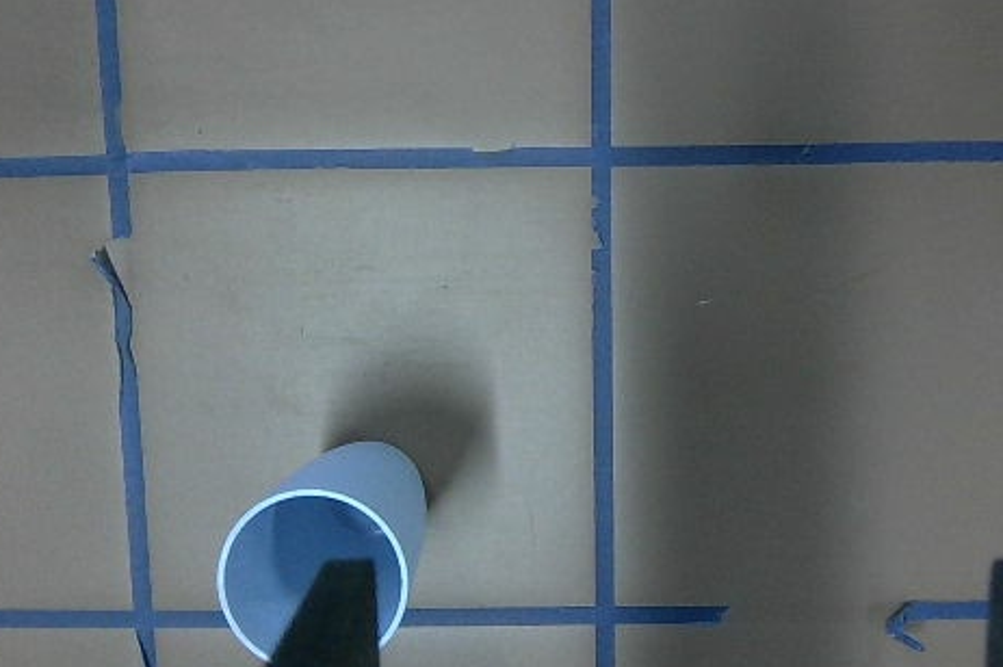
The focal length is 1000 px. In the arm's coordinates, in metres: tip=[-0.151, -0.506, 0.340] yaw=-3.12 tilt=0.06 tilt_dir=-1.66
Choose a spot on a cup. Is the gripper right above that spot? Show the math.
Cup: at (295, 529)
Going straight down, the gripper lands at: (624, 299)
Gap right in the picture: about -0.158 m
Gap up in the picture: about -0.102 m
Picture right, in the arm's axes = (cos(yaw), sin(yaw)) = (cos(-3.12), sin(-3.12)) = (-1.000, -0.022)
Picture up, in the arm's axes = (-sin(yaw), cos(yaw)) = (0.022, -1.000)
Move = gap right * picture right + gap up * picture up = -0.158 * (-1.000, -0.022) + (-0.102) * (0.022, -1.000) = (0.156, 0.105) m
New position = tip + move = (-0.151, -0.506) + (0.156, 0.105) = (0.005, -0.401) m
Distance to move = sqrt(0.156^2 + 0.105^2) = 0.188 m
Lined up (within 0.02 m)? 0.188 >= 0.02, so no
